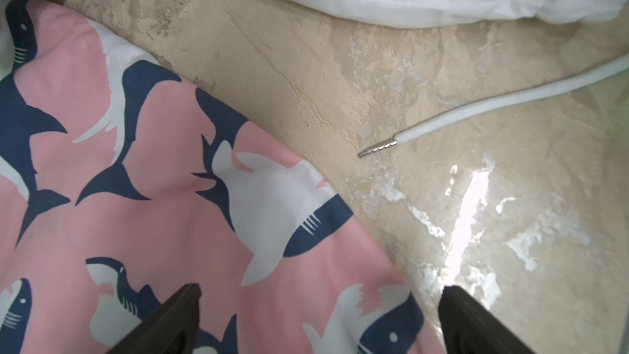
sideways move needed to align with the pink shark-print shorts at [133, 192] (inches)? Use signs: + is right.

-4.7

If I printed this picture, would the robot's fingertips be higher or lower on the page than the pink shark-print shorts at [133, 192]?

lower

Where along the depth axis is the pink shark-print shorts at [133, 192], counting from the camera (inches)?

6.2

